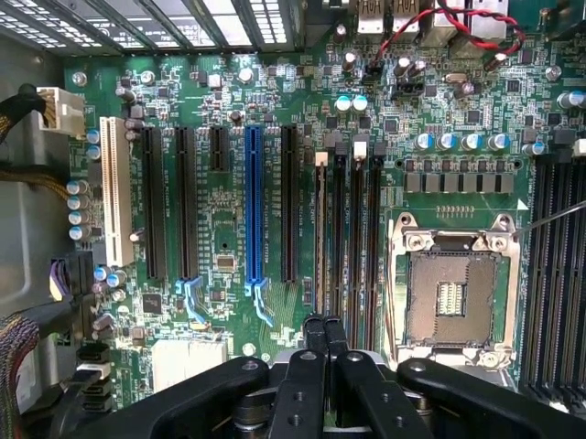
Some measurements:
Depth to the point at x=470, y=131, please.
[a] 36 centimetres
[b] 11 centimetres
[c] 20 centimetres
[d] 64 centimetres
c
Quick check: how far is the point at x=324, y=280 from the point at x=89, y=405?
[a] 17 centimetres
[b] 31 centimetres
a
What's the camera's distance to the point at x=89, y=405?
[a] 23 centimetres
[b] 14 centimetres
a
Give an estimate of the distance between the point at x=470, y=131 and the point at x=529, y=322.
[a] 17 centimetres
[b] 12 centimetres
b
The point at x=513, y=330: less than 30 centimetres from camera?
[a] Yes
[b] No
a
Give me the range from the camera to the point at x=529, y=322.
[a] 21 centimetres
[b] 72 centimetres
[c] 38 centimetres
a
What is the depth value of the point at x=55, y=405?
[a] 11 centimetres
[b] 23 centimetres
b
